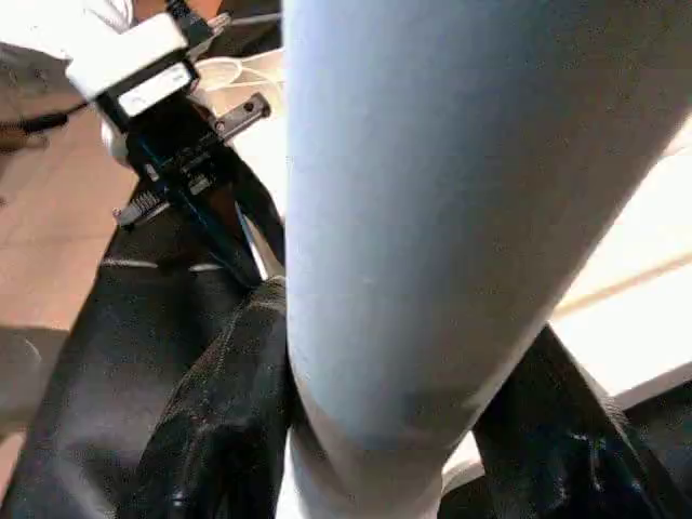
- How far away does the leg at (433,216) sit from the point where this was shot?
- Close to 2 inches.
- What distance is there between point (203,366) and the leg at (433,216)?
- ~2 inches
- Guess how far point (529,490) is from the lens.
- Maybe 3 inches.
- How far from the camera would you say point (422,414) is?
- I'd estimate 3 inches.
- what depth is point (72,24) at
- It's roughly 10 inches from the lens.
- Which is further off, point (203,366) or point (612,92)?
- It's point (203,366).
